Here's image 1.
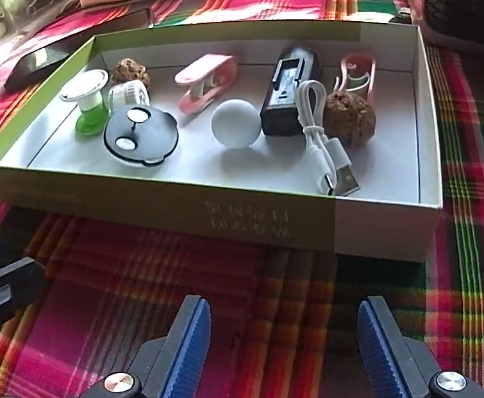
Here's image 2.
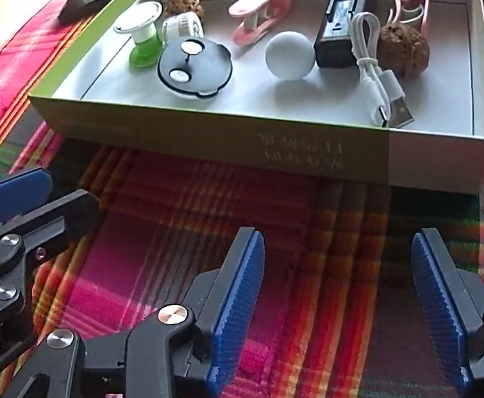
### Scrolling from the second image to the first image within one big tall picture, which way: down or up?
up

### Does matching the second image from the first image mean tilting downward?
yes

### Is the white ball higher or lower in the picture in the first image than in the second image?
lower

